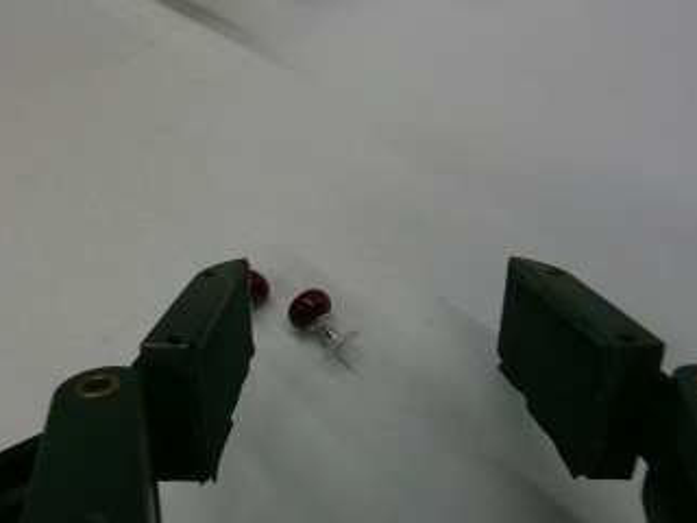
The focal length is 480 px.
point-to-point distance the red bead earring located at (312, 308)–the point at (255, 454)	3.6 cm
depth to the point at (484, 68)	17.3 cm
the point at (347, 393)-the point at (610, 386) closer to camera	the point at (610, 386)
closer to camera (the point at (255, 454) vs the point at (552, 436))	the point at (552, 436)
